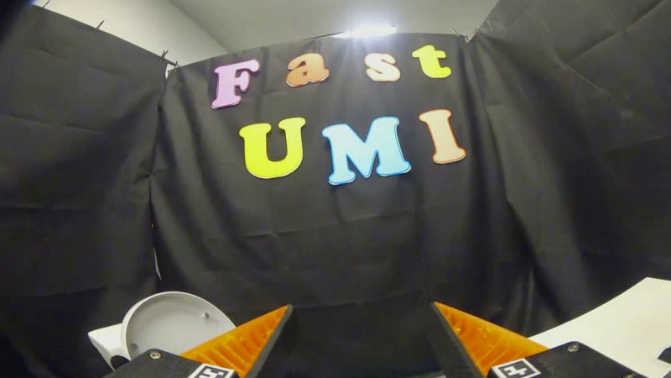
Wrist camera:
Of the spot at (516, 151) and the spot at (280, 101), is the latter farther from the camera? Yes or no?
Yes.
So how far away from us is the spot at (309, 224) in this picture?
1103mm.
How far do you reckon the spot at (280, 101) is from the spot at (516, 151)?
1144mm.
From this vantage point, how far off is the spot at (419, 253)?
1024mm.
Tell me the distance from the viewpoint to the spot at (450, 235).
1020mm.
How far is the spot at (231, 7) from where the picture was taken?
2391mm.
Estimate the distance between the camera and the spot at (199, 32).
2561mm.
I need the actual distance from the spot at (231, 7) to the spot at (419, 253), not the on-screen one.
3457mm.
